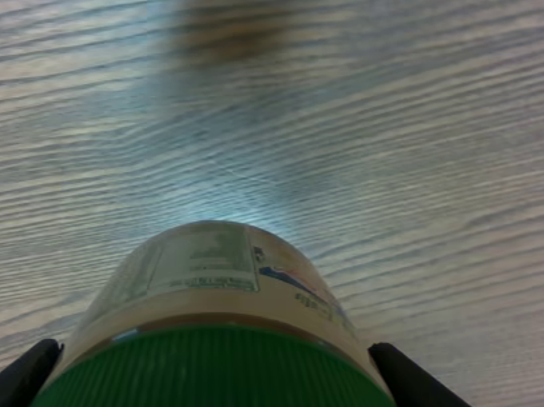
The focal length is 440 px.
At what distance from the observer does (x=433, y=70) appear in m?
0.200

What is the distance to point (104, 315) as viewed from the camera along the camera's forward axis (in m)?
0.076

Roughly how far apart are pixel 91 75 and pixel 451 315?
248 millimetres

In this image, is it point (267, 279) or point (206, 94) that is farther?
point (206, 94)

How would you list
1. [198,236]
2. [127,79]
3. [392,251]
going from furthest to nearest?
1. [392,251]
2. [127,79]
3. [198,236]

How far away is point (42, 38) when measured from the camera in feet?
0.571

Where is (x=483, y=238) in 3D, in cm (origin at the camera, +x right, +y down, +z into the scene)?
(11.6, 1.9, 25.1)

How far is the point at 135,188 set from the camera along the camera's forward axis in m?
0.214

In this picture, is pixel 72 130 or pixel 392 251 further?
pixel 392 251

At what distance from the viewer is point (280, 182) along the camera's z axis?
221 millimetres

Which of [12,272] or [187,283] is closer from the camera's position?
[187,283]

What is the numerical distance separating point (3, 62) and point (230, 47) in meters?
0.099

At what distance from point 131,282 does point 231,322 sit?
0.086 ft

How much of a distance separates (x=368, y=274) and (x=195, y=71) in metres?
0.150

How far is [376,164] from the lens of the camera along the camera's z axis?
222mm

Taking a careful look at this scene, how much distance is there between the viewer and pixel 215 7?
0.177 m

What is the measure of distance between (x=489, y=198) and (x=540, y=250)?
0.173 ft

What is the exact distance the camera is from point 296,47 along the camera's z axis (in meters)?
0.189

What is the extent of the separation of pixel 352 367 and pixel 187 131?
15.3cm

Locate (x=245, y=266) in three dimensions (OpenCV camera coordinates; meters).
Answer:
(-0.006, 0.013, 0.088)

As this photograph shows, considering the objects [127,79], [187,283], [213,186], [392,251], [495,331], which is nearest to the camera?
[187,283]

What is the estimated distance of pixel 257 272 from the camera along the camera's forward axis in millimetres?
87

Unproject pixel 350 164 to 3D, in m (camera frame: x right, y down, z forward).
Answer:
(0.038, -0.019, 0.220)
